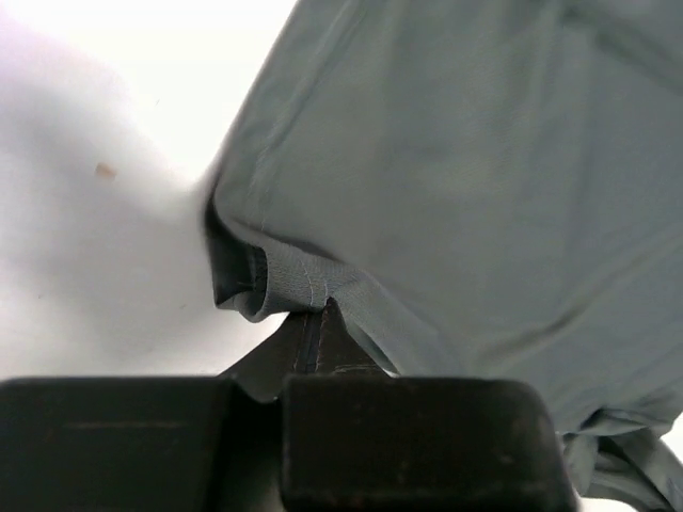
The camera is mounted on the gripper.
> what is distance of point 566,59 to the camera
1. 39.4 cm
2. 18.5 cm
2
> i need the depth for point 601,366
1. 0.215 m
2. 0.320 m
2
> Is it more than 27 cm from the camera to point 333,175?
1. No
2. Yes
1
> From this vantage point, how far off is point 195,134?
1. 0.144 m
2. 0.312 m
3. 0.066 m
1
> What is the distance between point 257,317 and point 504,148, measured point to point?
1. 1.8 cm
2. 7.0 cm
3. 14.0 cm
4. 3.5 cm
3
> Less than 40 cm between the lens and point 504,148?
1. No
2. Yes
2
